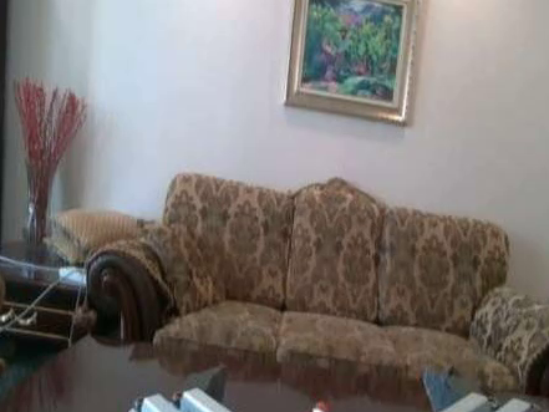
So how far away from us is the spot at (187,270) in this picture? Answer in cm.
approximately 203.0 centimeters

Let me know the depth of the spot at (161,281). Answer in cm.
approximately 190.8 centimeters

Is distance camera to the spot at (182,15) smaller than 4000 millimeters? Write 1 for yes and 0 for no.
1

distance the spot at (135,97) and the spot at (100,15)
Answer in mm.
approximately 457 millimeters

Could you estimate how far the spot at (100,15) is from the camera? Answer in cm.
approximately 282.5 centimeters

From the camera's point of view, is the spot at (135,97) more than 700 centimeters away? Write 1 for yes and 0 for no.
0

